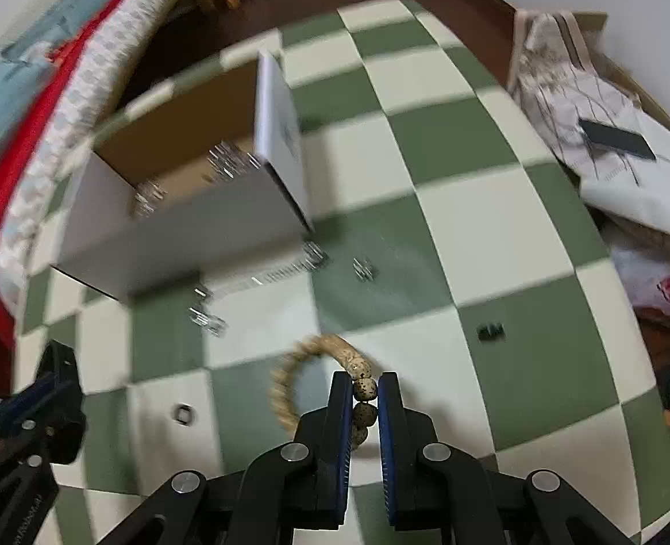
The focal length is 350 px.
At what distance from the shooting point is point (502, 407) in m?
0.152

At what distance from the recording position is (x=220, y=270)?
0.230 m

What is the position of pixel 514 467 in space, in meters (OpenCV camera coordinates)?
(0.086, 0.095, 0.138)

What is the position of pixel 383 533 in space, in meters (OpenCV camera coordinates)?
(0.022, 0.130, 0.141)

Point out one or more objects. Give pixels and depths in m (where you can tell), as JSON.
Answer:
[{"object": "small silver clasp", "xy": [365, 269], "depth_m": 0.200}, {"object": "small black clip", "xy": [491, 331], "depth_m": 0.167}, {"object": "wooden bead bracelet", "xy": [310, 361]}]

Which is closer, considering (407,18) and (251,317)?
(251,317)

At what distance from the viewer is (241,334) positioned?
207 millimetres

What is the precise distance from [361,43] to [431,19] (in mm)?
85

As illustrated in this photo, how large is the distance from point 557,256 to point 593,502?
0.140 m

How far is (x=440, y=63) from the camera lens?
261 mm

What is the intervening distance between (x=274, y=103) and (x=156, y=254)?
119 millimetres

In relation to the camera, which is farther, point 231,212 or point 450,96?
point 450,96

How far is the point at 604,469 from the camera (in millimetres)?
120

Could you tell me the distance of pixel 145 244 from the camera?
0.644ft

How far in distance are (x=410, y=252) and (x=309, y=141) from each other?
0.122m

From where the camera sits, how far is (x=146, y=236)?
0.191 metres

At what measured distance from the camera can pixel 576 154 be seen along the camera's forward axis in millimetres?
484

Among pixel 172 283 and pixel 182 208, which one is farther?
pixel 172 283
